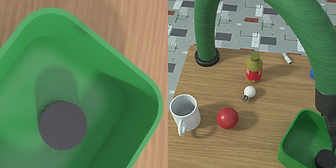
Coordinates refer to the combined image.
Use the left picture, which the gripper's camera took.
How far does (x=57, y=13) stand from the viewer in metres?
0.17

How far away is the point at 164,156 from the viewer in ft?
0.90

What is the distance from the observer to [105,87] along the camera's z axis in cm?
25.0

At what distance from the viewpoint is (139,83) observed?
205 mm

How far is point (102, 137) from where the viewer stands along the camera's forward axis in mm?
244

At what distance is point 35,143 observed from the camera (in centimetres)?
21.7

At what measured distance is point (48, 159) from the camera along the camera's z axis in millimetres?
221

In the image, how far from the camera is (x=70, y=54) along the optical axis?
23.7cm

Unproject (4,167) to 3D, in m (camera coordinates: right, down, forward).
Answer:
(-0.097, 0.102, 0.205)

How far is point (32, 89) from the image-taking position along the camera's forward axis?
0.722ft
